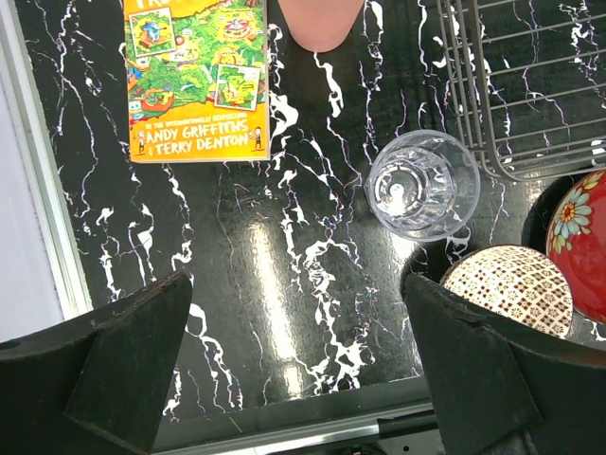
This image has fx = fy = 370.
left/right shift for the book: Left by 9.9 cm.
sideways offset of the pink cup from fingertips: Right by 1.3 cm.
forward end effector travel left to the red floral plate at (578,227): 15.4 cm.
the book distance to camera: 33.7 cm.
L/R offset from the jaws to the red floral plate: Right by 26.8 cm.
